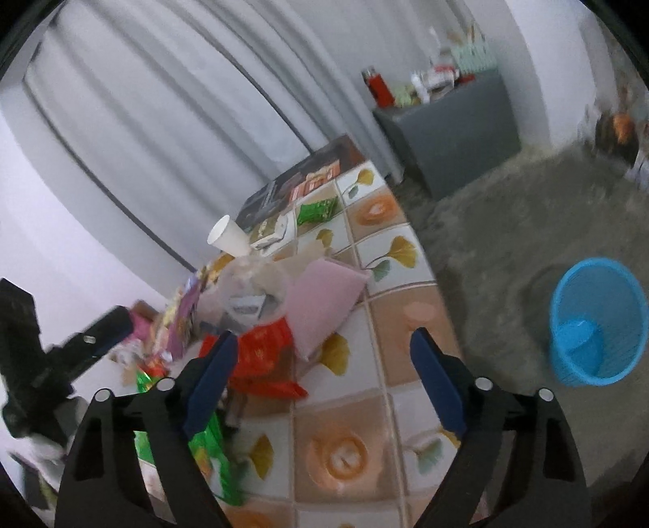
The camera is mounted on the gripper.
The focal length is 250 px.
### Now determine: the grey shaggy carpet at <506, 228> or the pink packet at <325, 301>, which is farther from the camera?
The grey shaggy carpet.

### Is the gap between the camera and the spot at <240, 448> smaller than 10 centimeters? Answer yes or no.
No.

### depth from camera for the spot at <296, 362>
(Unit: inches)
Around 10.3 inches.

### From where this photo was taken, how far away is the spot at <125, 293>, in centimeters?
Around 112.2 centimeters.

